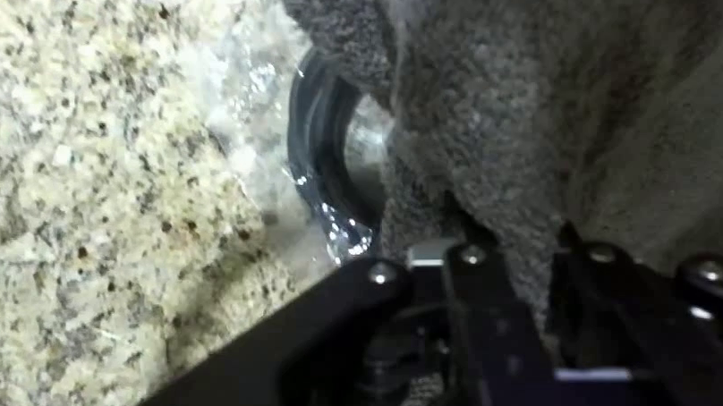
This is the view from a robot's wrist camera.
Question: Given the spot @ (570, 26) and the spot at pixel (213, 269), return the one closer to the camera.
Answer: The spot @ (570, 26).

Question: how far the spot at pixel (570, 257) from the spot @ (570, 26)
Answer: 4.7 centimetres.

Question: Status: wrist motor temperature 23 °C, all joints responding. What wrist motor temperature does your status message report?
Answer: 23 °C

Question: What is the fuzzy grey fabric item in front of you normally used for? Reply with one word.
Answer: Wiping

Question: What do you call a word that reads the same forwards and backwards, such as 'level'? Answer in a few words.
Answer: A palindrome

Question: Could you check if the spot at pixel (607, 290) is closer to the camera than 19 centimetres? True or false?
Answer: True.

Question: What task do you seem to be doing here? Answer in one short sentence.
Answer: I seem to be handling a grey cloth on a countertop, perhaps to wipe it.

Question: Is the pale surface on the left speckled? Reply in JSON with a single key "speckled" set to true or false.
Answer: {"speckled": true}

